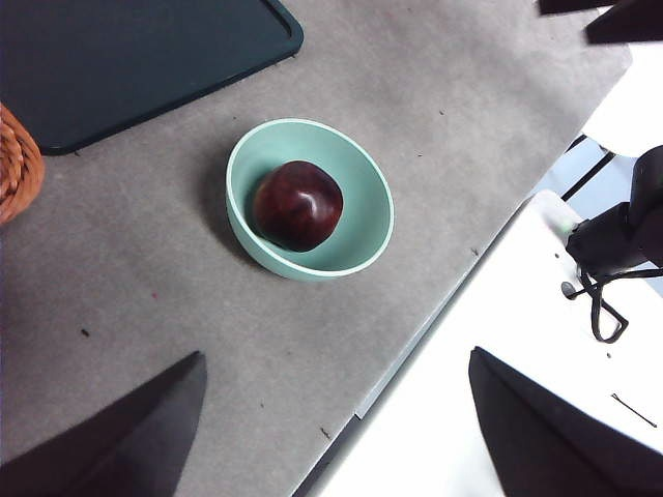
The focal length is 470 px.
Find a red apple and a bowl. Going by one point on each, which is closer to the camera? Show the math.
Red apple: pixel (297, 201), depth: about 30.7 cm
Bowl: pixel (280, 142), depth: about 35.0 cm
Depths: 30.7 < 35.0
Answer: red apple
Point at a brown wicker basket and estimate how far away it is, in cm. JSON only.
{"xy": [22, 163], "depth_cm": 23.6}
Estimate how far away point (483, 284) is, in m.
0.42
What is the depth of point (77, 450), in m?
0.08
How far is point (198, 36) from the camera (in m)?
0.40
